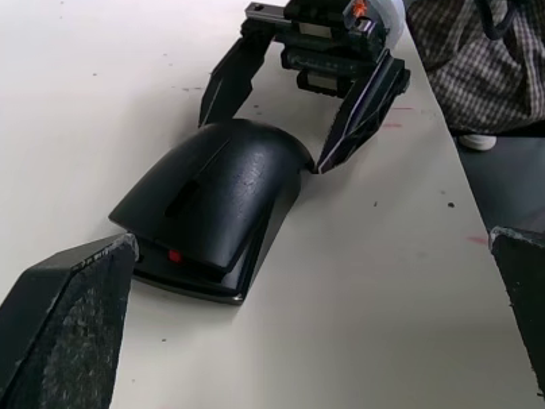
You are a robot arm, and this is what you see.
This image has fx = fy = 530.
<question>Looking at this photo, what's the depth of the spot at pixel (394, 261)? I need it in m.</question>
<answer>roughly 0.228 m</answer>
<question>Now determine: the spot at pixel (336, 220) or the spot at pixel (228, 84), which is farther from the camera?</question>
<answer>the spot at pixel (228, 84)</answer>
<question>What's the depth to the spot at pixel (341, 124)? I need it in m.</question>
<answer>roughly 0.254 m</answer>
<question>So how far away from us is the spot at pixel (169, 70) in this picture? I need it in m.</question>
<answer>roughly 0.362 m</answer>
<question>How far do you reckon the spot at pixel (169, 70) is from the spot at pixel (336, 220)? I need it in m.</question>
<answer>roughly 0.181 m</answer>
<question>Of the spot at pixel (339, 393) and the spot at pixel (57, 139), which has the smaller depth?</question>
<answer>the spot at pixel (339, 393)</answer>
